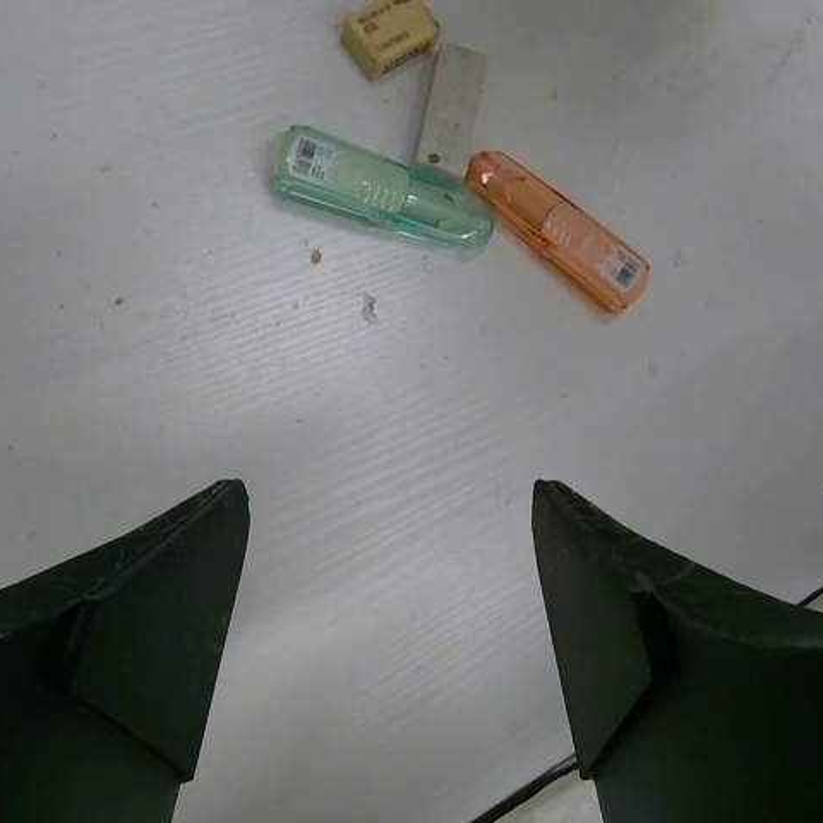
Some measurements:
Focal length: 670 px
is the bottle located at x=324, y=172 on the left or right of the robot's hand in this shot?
left
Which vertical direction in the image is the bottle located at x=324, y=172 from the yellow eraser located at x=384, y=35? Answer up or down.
down
